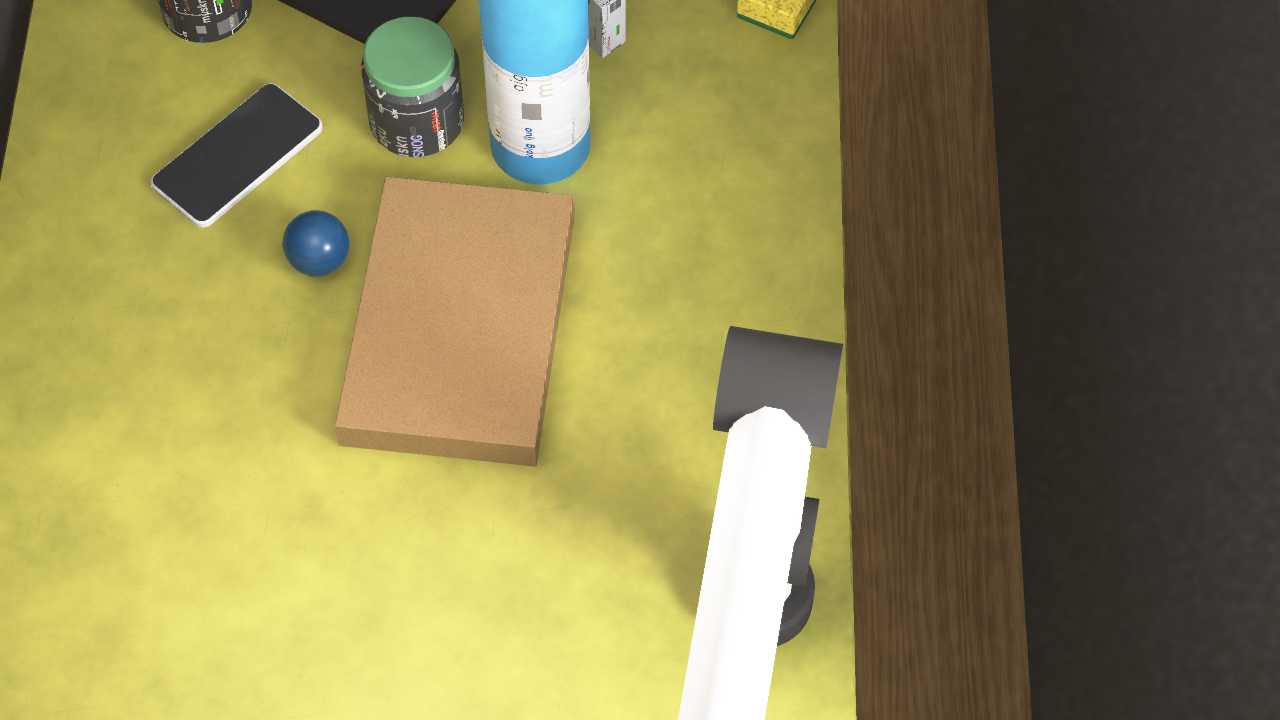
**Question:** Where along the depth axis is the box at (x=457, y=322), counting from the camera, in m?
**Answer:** 2.00 m

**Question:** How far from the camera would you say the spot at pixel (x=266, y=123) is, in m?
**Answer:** 2.13 m

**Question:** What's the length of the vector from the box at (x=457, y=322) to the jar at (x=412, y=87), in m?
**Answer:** 0.21 m

